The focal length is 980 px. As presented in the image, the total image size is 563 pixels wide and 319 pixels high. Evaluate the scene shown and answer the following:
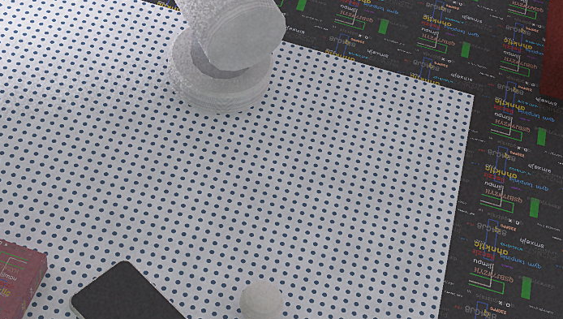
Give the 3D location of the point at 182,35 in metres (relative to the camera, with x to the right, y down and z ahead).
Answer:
(-0.115, -0.143, 1.134)

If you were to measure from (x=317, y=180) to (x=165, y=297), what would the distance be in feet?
0.739

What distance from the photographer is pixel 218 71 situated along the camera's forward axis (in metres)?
1.094

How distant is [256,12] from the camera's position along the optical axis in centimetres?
100.9

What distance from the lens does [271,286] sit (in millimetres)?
948

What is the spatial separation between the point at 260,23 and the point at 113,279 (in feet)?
0.991

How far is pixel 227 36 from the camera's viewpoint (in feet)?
3.339

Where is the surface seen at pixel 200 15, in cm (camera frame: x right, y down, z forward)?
(-8.4, -15.0, 102.4)

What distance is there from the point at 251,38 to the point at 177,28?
0.178 meters

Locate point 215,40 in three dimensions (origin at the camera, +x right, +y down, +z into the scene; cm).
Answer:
(-6.8, -12.3, 101.4)

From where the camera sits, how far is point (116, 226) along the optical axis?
1.010 meters

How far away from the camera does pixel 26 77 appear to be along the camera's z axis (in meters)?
1.108

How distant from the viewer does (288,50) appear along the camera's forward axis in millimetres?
1192

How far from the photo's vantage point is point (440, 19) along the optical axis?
7.087ft

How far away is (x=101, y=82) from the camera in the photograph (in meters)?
1.120
